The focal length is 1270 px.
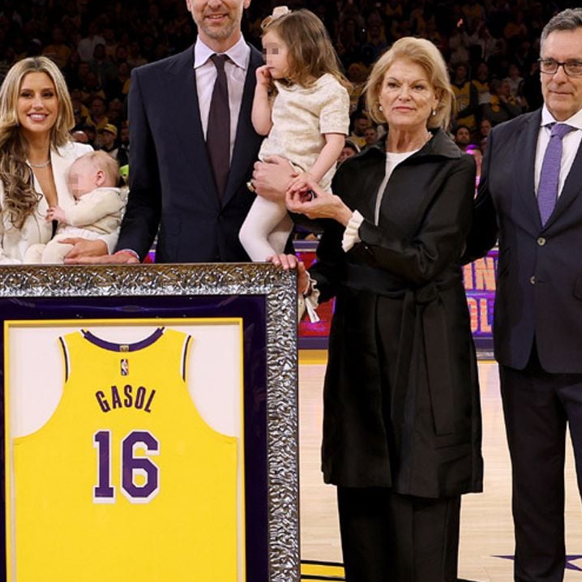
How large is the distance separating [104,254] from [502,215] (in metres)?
1.16

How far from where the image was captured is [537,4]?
1550cm

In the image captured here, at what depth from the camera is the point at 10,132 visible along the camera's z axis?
3.67 metres

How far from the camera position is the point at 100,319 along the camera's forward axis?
330cm

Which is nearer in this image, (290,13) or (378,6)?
(290,13)

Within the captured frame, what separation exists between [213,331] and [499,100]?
975cm

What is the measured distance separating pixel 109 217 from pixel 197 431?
72 centimetres

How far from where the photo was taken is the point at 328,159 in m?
3.60

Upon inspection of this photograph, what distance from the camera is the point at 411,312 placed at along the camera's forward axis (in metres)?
3.44

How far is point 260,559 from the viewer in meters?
3.32

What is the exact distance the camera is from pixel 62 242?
137 inches

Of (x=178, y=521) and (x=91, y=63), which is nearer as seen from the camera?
(x=178, y=521)

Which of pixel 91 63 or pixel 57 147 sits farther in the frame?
pixel 91 63

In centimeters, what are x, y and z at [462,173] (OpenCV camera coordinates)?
(47, -32, 351)

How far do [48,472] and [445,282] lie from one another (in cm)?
119

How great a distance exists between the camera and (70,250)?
3.47 metres

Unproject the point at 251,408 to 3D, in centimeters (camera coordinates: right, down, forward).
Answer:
(-10, 31, 332)

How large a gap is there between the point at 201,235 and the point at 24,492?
34.4 inches

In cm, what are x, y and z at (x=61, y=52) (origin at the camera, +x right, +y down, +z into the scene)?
(-251, -261, 1385)

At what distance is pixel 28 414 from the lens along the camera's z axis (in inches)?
130

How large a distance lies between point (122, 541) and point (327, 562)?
1.64 m
